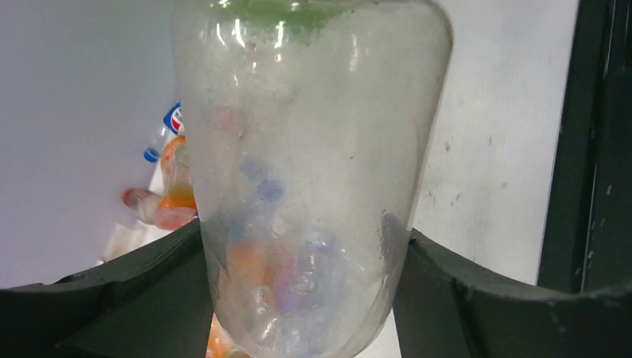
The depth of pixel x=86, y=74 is 23.3 inches.
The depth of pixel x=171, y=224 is 20.9 inches.
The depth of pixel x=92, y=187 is 24.5 inches.
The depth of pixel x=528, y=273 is 11.2 inches.
